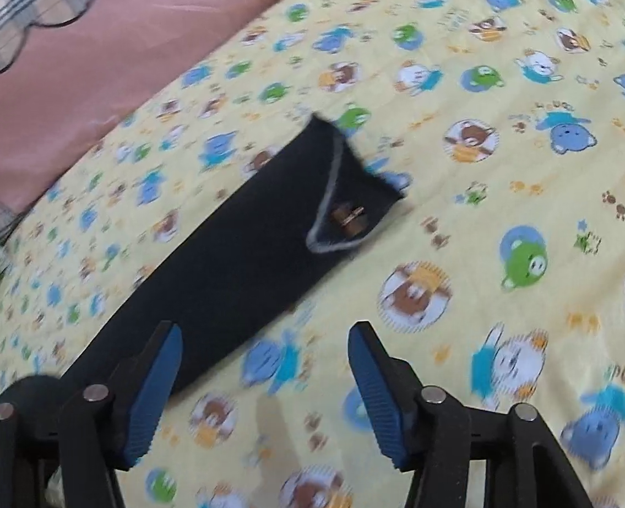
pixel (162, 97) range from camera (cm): 33.0
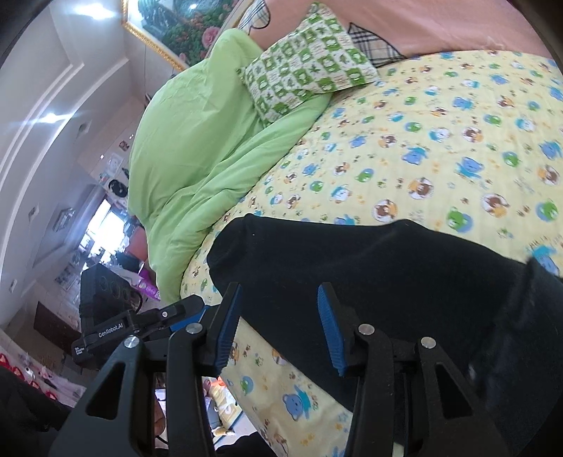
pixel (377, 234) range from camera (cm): 18.9
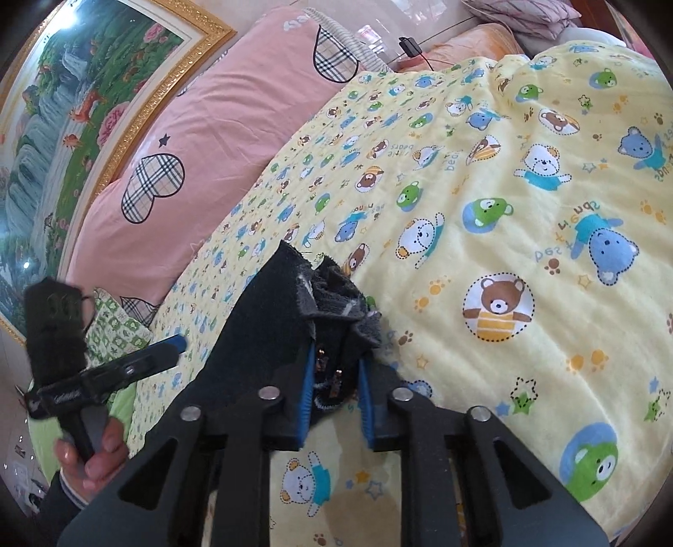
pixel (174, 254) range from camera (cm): 58.7
